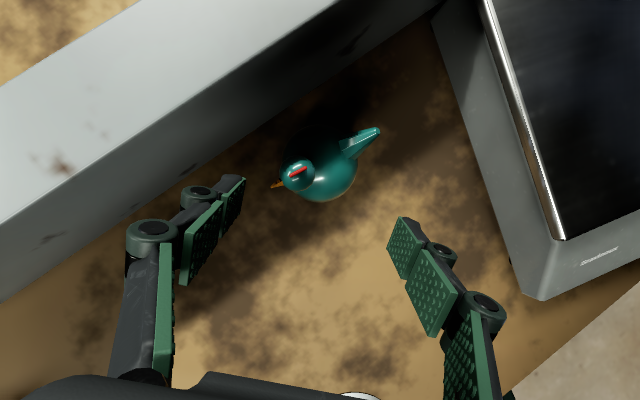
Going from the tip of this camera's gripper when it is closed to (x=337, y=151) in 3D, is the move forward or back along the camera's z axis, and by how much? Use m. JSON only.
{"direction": "forward", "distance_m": 0.101}

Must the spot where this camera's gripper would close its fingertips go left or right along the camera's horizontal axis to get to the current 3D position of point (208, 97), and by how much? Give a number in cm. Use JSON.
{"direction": "left", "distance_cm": 6.7}

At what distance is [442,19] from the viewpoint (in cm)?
30.2

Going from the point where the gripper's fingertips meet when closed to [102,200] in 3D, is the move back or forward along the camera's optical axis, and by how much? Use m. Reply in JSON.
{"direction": "forward", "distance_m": 0.049}

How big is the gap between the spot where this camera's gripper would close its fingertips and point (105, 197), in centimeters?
16.6

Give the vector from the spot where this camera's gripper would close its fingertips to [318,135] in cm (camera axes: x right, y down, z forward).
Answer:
(-0.1, -7.4, 10.2)

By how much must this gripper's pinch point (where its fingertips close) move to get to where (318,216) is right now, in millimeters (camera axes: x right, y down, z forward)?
(-1, 4, 159)

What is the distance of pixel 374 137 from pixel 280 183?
90 mm

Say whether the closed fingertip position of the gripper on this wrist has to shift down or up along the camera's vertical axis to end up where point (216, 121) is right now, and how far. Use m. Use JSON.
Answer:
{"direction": "up", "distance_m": 0.074}

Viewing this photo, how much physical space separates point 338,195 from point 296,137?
7.0cm

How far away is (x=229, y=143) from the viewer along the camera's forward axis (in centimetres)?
30.1

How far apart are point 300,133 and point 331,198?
0.229 ft

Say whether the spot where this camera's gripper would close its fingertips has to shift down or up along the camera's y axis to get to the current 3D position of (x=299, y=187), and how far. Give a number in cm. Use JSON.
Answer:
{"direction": "up", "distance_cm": 2.5}

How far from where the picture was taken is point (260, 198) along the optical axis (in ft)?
1.052

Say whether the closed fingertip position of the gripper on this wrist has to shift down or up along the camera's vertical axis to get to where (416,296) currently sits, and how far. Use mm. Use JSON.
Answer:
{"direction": "down", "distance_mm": 31}

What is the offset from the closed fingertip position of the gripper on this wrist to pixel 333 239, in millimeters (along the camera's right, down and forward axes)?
(16, 30, 161)

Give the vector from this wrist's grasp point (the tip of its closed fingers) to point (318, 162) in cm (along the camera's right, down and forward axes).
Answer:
(-0.1, -4.9, 9.8)

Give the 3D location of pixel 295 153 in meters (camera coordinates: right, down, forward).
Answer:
(-0.023, -0.043, 0.272)

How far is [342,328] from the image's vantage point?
0.335m

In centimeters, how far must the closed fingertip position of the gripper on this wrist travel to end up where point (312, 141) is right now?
12.1
